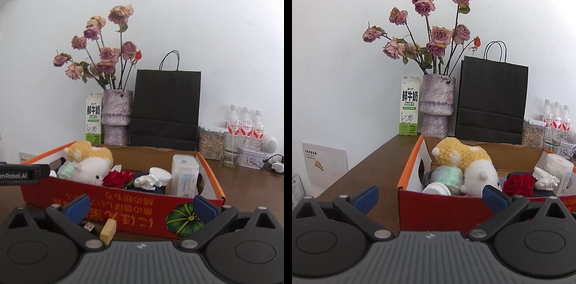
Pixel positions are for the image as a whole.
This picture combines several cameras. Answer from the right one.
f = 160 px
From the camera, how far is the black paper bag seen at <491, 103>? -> 55.0cm
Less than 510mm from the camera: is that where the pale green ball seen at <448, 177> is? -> yes
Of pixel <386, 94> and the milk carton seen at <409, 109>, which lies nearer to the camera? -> the milk carton seen at <409, 109>
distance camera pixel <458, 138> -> 59.2cm
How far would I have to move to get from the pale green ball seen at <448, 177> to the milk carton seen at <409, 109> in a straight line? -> 42.7cm
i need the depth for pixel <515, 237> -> 5.2cm
